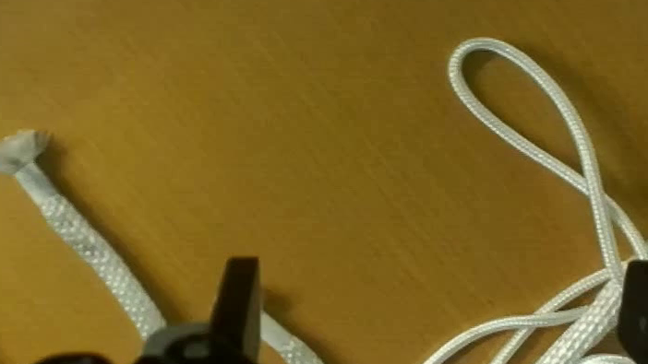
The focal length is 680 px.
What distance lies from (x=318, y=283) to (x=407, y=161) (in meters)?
0.08

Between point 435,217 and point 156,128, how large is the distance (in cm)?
14.5

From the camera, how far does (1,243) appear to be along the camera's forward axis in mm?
354

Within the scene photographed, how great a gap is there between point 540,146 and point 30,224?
0.26 metres

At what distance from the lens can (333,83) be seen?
326 mm

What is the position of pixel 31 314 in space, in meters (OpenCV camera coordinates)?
(-0.156, 0.071, 0.358)

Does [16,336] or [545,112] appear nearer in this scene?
[545,112]

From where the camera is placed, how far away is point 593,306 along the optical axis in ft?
1.08

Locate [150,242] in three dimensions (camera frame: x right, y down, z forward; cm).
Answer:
(-9.0, 3.1, 34.8)

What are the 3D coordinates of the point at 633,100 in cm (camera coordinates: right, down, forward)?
(14.3, -3.8, 31.6)

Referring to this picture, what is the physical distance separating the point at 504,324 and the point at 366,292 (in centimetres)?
7.1

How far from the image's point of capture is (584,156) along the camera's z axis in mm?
315

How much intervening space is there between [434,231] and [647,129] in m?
0.11

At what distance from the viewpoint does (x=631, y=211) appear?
0.33 metres

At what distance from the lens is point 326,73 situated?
325 millimetres

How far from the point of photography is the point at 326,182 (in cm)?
33.4

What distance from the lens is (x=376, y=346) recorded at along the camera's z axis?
0.35 m

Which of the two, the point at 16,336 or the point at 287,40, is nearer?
the point at 287,40

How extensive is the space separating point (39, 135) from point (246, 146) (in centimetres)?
10.7

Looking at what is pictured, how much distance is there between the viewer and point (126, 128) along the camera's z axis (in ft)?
1.11
